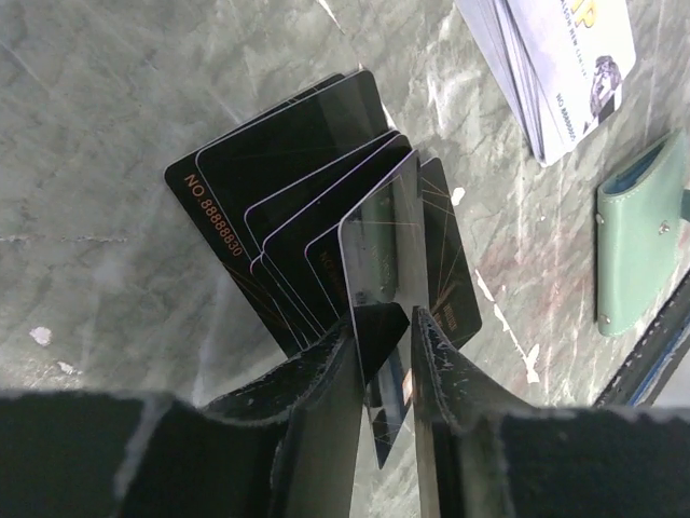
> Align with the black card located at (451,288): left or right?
It's right for the black card located at (451,288).
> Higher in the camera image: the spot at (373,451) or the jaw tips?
In the camera image, the jaw tips appear higher than the spot at (373,451).
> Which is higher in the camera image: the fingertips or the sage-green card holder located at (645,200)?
In the camera image, the sage-green card holder located at (645,200) appears higher than the fingertips.
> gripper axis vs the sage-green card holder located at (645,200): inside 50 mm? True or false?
False.
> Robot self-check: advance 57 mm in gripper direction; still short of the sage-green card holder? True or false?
True.
